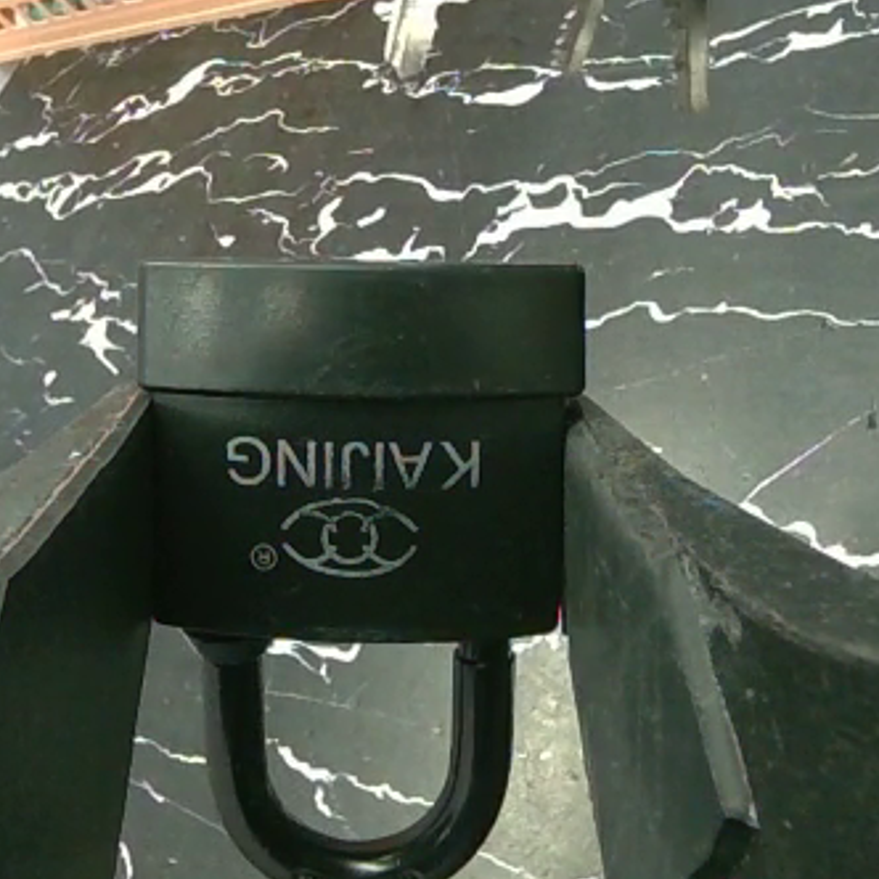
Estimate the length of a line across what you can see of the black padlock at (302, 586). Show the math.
Physical size ≈ 5.0 cm
Endpoints: (157, 586), (559, 586)
Size in the image = 559 − 157 = 402 px
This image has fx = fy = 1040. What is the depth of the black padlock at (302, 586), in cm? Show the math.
Distance = focal length × physical size / size in the image = 1040 × 5.0 / 402 = 12.9 cm
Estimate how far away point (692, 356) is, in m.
0.265
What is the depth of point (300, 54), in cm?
45.0
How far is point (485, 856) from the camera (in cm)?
22.2
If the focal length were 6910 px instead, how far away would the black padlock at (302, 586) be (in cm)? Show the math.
Distance = focal length × physical size / size in the image = 6910 × 5.0 / 402 = 85.9 cm
